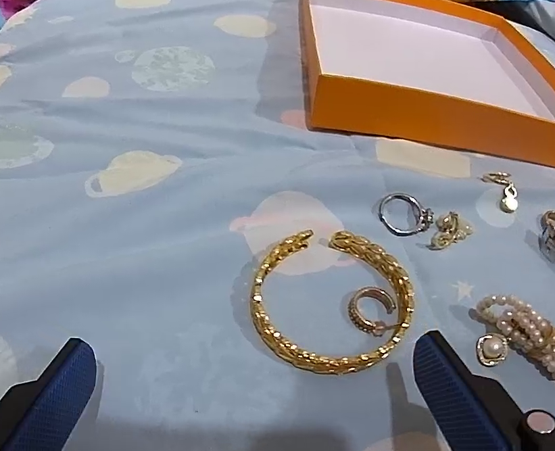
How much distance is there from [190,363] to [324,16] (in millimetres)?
307

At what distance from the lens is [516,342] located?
0.453ft

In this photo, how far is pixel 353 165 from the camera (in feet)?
0.650

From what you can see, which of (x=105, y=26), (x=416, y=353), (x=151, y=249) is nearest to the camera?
(x=416, y=353)

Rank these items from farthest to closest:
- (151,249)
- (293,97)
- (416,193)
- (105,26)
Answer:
(105,26)
(293,97)
(416,193)
(151,249)

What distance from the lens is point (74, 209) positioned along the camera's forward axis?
0.529 ft

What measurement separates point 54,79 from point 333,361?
230 mm

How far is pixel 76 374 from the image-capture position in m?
0.098

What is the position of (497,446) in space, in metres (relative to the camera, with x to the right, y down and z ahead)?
(0.045, 0.044, 0.067)

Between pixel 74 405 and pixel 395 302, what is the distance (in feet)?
0.378

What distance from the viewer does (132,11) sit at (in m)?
0.299

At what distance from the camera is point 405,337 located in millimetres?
142

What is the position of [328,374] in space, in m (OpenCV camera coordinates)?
(0.017, 0.049, 0.130)

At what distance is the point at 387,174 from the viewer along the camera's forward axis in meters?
0.196

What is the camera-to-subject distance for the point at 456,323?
0.148 meters

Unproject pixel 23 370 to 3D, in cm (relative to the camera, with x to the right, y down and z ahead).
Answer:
(-8.4, 4.9, 11.4)

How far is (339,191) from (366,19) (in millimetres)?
232

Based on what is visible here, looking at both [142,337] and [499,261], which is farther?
[499,261]

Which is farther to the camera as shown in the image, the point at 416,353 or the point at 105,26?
the point at 105,26

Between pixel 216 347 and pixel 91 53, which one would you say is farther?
pixel 91 53

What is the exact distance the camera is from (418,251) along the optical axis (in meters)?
0.169

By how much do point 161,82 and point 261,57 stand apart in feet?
0.236
